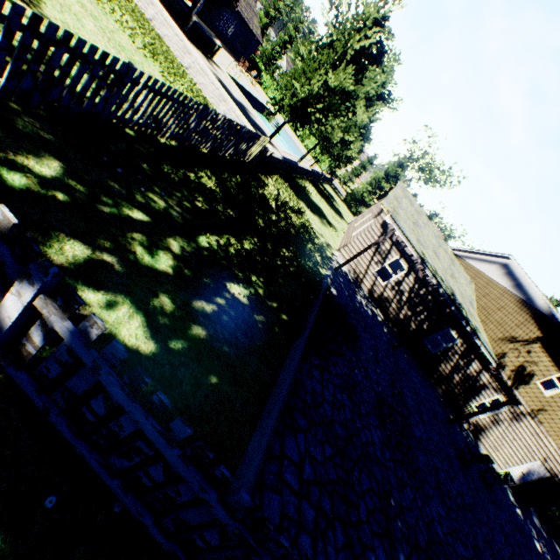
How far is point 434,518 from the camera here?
697cm

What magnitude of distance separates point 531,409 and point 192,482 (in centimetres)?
2103

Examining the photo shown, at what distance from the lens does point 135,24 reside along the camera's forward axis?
1058 cm

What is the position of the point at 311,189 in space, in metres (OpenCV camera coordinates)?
(2.50, -7.28, 22.50)

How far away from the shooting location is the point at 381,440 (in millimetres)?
7121

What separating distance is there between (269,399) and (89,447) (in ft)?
9.42

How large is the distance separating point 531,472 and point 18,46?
2699 centimetres

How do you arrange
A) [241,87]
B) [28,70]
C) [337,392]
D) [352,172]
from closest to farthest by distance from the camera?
[28,70] < [337,392] < [241,87] < [352,172]

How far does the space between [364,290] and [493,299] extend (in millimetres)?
11142

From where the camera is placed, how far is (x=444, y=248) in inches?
883

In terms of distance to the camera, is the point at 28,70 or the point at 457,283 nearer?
the point at 28,70

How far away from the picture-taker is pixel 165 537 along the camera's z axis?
91.2 inches

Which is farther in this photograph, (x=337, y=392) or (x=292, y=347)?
(x=337, y=392)

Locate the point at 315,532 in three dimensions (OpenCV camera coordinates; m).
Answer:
(0.49, 3.52, 3.90)

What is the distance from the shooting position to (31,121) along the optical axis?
4.08 meters

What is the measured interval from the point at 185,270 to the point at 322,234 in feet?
39.1

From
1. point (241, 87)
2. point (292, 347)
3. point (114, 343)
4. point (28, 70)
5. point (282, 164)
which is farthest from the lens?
point (241, 87)

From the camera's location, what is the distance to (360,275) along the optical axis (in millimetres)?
16156

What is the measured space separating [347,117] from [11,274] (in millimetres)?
15255

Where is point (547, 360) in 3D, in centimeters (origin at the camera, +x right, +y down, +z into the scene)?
(1413, 423, 1480)

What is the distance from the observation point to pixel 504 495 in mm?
14672

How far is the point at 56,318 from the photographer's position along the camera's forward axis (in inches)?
73.5
